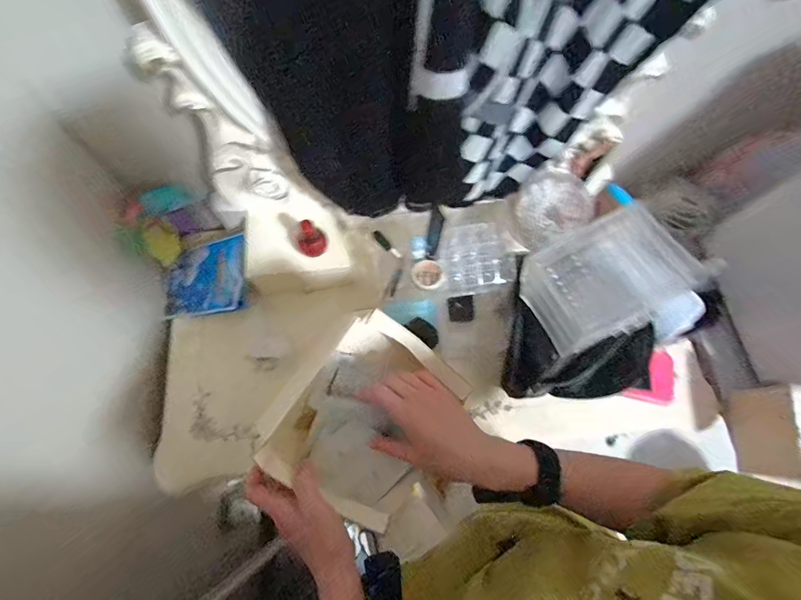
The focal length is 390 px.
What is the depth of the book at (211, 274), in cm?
71.8
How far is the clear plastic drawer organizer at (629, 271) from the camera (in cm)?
61.6
